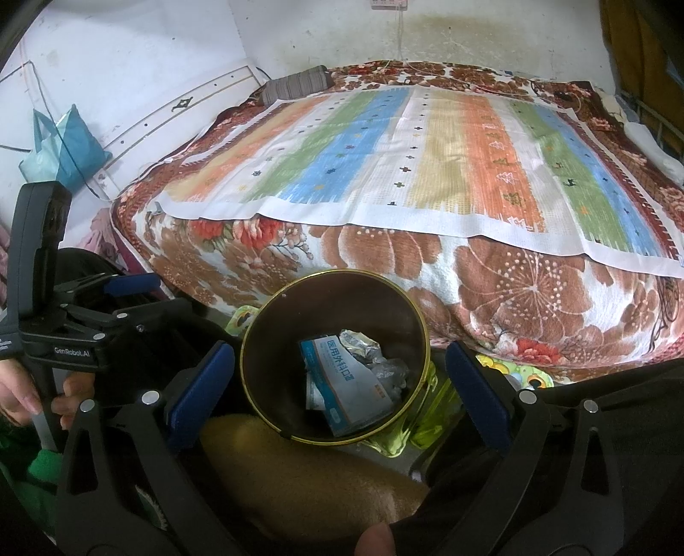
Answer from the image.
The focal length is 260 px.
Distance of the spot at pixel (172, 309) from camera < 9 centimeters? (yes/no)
no
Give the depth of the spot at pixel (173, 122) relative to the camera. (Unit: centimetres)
about 95.2 centimeters
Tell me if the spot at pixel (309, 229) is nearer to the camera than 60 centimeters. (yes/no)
yes
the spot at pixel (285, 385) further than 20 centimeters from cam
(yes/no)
yes
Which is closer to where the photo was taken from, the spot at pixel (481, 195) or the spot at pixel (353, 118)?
the spot at pixel (481, 195)
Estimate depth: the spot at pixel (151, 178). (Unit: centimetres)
about 73.7 centimeters
